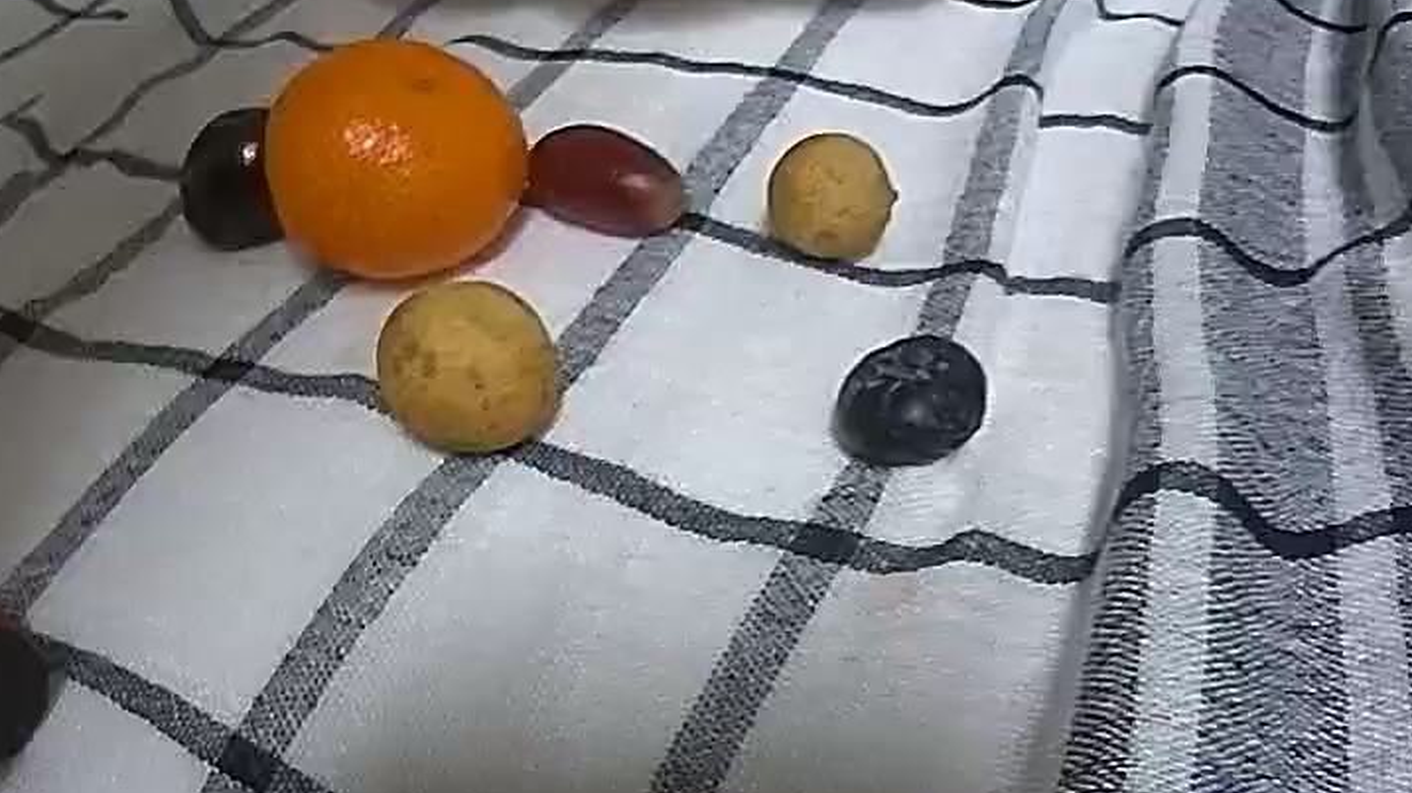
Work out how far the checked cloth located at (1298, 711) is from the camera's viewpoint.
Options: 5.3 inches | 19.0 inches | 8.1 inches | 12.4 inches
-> 5.3 inches
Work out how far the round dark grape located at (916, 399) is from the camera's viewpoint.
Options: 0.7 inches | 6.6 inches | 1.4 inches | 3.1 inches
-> 6.6 inches
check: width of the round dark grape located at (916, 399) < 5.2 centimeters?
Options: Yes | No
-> Yes
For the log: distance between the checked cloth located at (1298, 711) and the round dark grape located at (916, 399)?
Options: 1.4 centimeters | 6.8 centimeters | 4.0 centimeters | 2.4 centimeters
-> 6.8 centimeters
